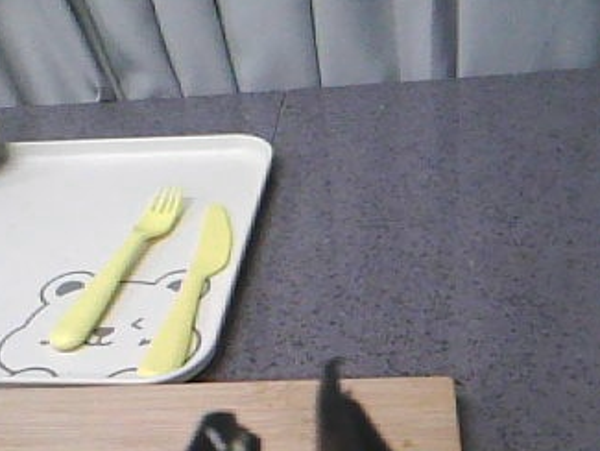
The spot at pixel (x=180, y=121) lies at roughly 733 millimeters from the camera.
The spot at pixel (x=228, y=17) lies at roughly 733 millimeters from the camera.
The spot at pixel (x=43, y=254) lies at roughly 576 millimeters from the camera.
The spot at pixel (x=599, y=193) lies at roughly 576 millimeters from the camera.
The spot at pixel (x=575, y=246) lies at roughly 531 millimeters from the camera.
